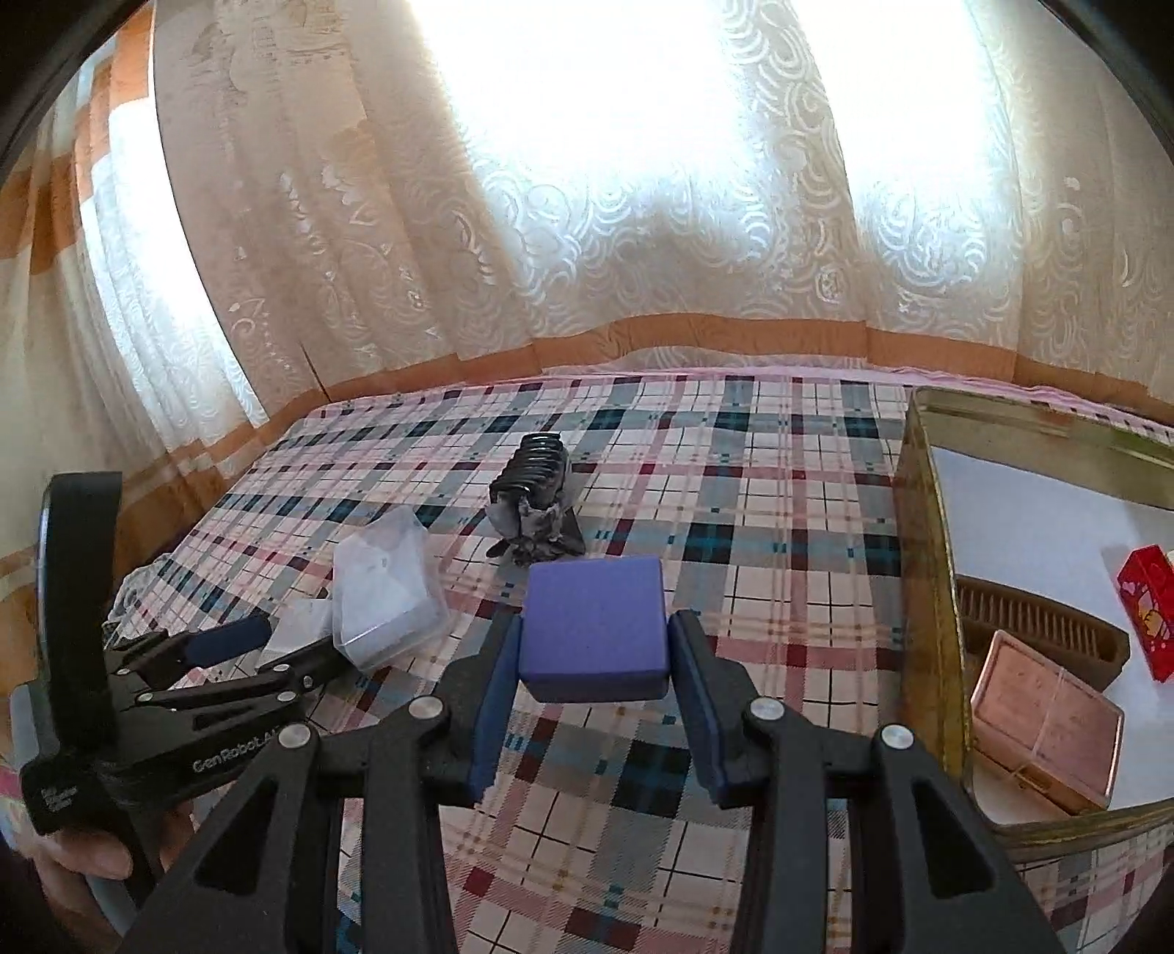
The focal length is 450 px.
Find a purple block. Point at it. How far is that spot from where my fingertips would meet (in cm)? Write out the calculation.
Where the fingertips would meet: pixel (596, 629), depth ≈ 12.9 cm
Purple block: pixel (593, 617), depth ≈ 11.5 cm
Forward = object depth − fingertip depth = 11.5 − 12.9 = -1.4 cm
Right of the fingertips ≈ -0.1 cm
Down from the fingertips ≈ -0.7 cm
Total distance = √(forward² + right² + down²) = √((-1.4)² + (-0.1)² + (-0.7)²) = 1.6 cm
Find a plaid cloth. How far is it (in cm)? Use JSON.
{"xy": [756, 485], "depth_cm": 22.3}
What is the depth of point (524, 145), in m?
0.246
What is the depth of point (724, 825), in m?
0.106
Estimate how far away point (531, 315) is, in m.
0.349
